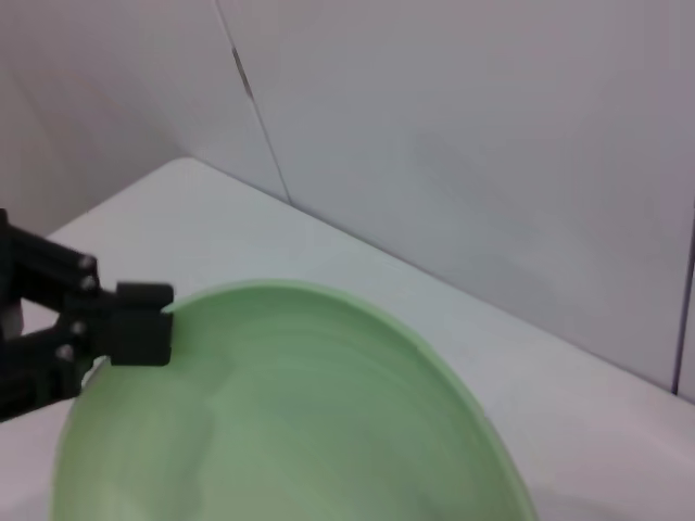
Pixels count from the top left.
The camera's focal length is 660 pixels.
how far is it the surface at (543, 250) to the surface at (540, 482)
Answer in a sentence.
It comes to 141mm.
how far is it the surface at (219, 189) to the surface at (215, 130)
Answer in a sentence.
It comes to 67mm.
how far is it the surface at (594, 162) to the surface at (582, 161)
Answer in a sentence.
It comes to 7mm.
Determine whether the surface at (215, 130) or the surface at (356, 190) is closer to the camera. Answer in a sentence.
The surface at (356, 190) is nearer.
